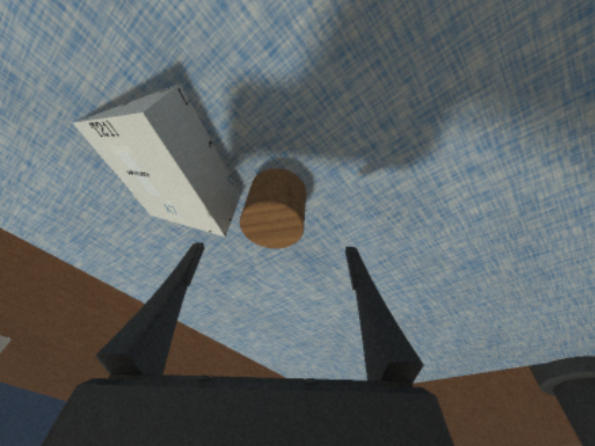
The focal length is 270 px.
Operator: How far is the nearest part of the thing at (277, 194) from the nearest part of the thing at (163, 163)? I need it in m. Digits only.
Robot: 0.009
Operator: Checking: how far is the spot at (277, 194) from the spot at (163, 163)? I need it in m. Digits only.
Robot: 0.068
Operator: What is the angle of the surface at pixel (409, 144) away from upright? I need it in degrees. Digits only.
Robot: 90
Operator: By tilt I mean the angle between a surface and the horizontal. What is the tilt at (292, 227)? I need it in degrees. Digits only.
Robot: 0
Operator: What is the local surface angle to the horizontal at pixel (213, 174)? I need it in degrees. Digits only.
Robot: 90
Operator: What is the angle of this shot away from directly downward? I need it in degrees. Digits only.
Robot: 43
